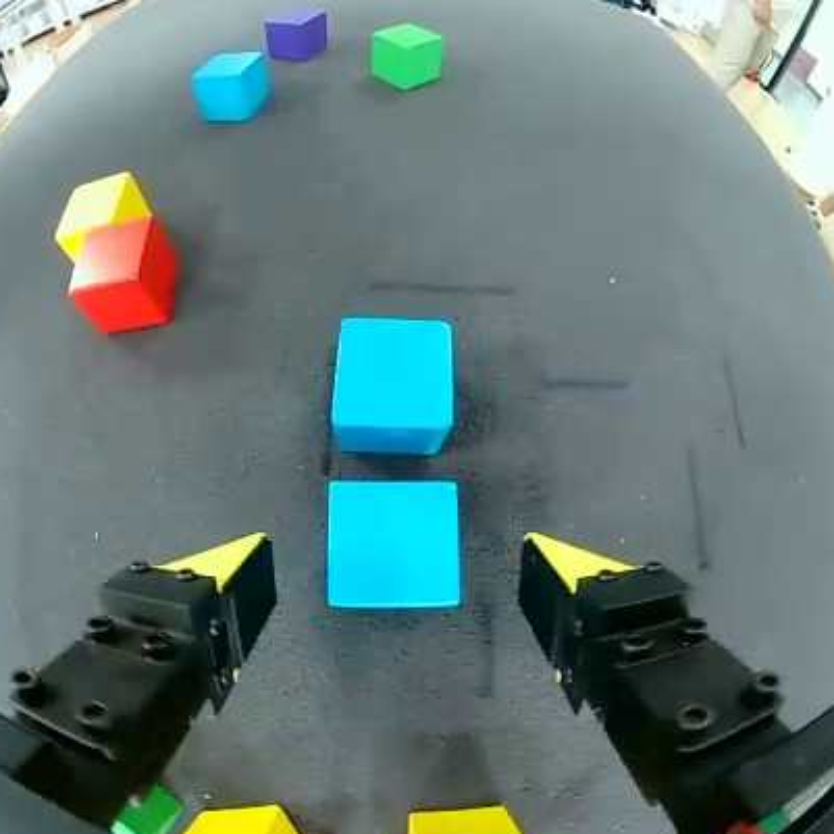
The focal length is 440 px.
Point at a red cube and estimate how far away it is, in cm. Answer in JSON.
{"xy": [123, 279], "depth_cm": 11.8}
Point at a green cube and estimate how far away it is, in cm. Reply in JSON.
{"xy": [406, 50], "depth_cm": 18.8}
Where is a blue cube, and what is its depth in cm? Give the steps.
Pixel: (392, 533)
Edge pixels: (327, 544), (458, 544)
Span in pixels = 458 - 327 = 131 px
Actual span ≈ 3.0 cm
Distance from the camera = focal length * actual span / span in pixels = 440 * 3.0 / 131 = 10.1 cm
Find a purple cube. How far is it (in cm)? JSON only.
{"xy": [296, 34], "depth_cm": 20.4}
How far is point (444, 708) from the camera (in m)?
0.103
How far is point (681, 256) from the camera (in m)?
0.177
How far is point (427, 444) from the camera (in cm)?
12.0
